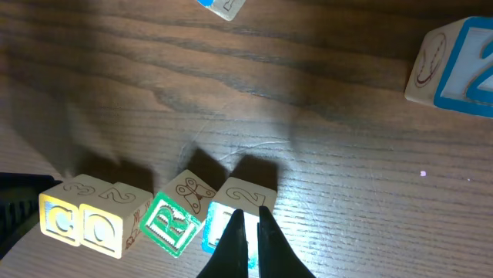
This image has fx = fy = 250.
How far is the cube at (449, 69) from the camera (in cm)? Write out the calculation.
Real size ≈ 3.0 cm
Edge pixels: (449, 25), (449, 109)
Size in the image = 109 − 25 = 84 px
Distance = focal length × real size / size in the image = 250 × 3.0 / 84 = 8.9 cm
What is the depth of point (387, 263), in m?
0.136
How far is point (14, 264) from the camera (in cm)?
22.4
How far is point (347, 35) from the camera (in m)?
0.115
